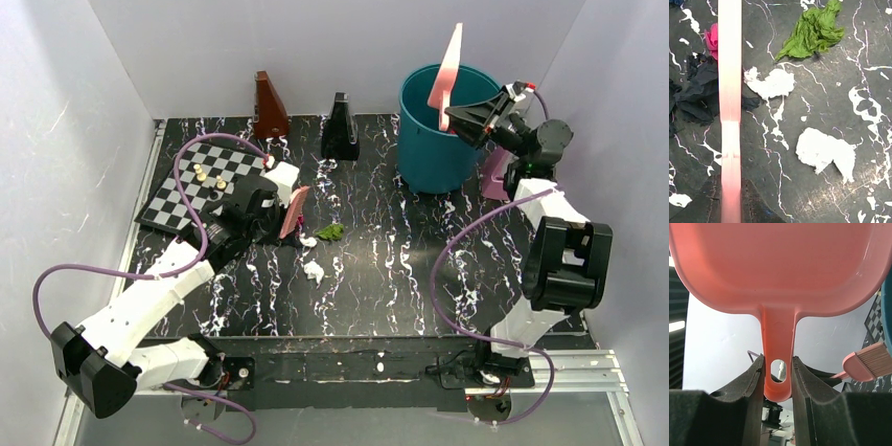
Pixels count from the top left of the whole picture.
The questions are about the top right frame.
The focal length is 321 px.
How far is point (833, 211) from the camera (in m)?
0.332
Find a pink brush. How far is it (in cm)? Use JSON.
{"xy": [729, 71], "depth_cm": 13.3}
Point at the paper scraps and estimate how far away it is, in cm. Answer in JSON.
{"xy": [823, 151], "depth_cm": 32.5}
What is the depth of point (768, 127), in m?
0.335
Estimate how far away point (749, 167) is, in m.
0.338
